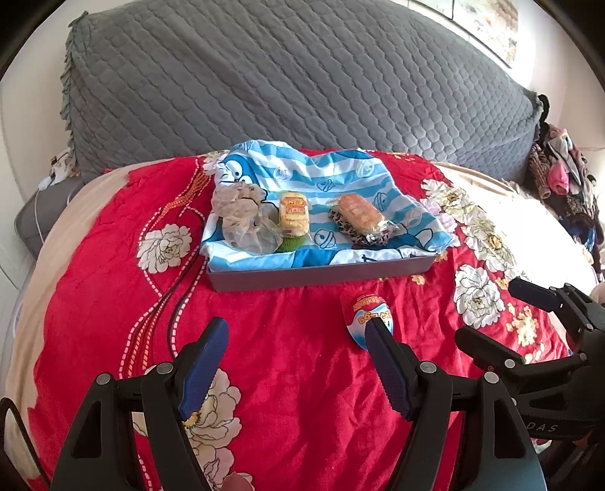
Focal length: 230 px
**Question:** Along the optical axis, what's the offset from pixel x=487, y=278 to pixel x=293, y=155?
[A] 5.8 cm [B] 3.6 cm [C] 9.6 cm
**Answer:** [C] 9.6 cm

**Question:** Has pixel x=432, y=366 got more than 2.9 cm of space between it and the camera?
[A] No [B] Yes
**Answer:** [B] Yes

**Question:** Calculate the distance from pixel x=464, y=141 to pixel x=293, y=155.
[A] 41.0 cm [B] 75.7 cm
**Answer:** [B] 75.7 cm

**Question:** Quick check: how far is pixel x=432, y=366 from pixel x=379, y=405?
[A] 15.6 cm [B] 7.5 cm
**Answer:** [A] 15.6 cm

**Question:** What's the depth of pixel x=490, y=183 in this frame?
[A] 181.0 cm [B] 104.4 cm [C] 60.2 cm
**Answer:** [C] 60.2 cm

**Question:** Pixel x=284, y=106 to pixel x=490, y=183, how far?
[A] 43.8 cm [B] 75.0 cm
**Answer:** [B] 75.0 cm

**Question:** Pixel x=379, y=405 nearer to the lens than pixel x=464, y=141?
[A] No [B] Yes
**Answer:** [B] Yes

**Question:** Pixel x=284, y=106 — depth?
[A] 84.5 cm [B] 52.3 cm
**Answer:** [B] 52.3 cm

